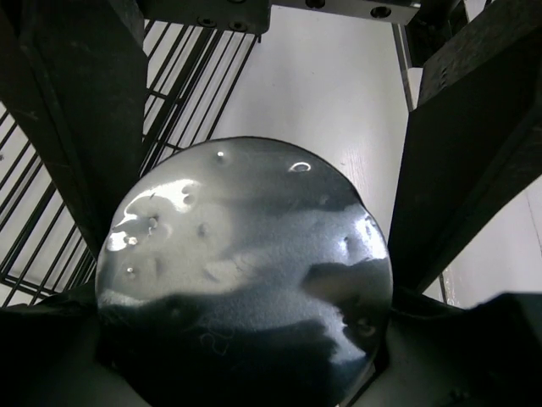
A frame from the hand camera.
Measured from the camera, the surface at column 472, row 111 is 7.6 centimetres away.
The segment joining the surface at column 472, row 111 and the surface at column 320, row 105 has a length of 42.2 centimetres.
The surface at column 511, row 205 has a depth from the camera of 46.4 centimetres.
The estimated depth of the surface at column 290, row 170 from the camera is 6.7 centimetres.
In camera coordinates, the surface at column 320, row 105 has a depth of 47.8 centimetres.
From the viewpoint of this photo, the surface at column 222, row 273 is 6.3 centimetres away.
